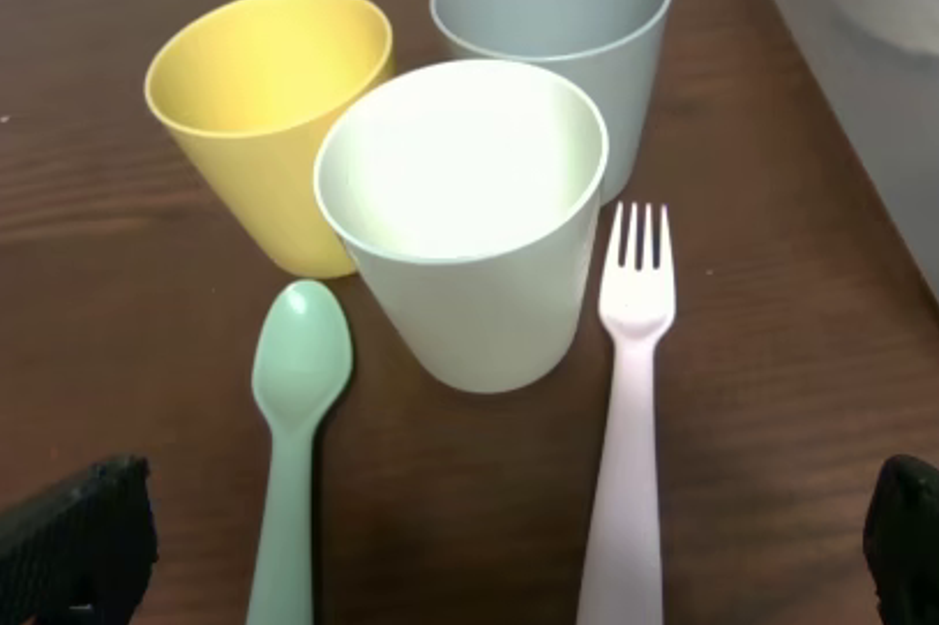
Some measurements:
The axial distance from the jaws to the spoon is 13 cm.
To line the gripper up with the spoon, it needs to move 6 cm to the left.
